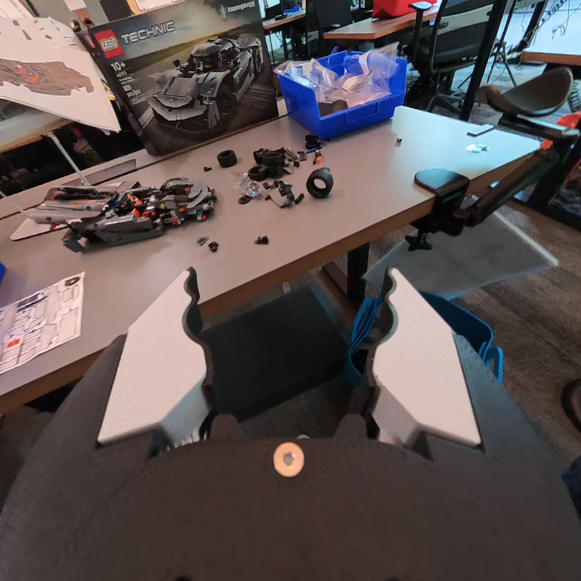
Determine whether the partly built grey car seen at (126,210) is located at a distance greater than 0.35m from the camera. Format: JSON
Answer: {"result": true}
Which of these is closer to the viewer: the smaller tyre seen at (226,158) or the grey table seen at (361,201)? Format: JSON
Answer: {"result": "grey table"}
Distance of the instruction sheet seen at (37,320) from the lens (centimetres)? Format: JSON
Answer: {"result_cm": 35.8}
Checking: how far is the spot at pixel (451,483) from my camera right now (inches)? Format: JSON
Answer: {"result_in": 1.8}
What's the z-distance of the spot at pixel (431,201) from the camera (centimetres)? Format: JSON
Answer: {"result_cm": 37.7}
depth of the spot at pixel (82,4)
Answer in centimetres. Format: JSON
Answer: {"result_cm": 412.9}
